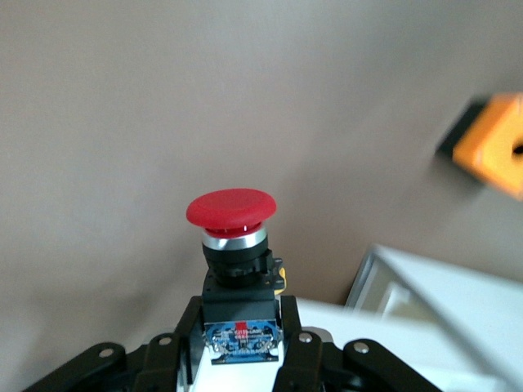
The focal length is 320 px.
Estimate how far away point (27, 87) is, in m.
0.315
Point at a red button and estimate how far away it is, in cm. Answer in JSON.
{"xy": [227, 212], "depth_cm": 13.3}
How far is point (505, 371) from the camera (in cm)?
23.0
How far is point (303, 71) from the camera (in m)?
0.335
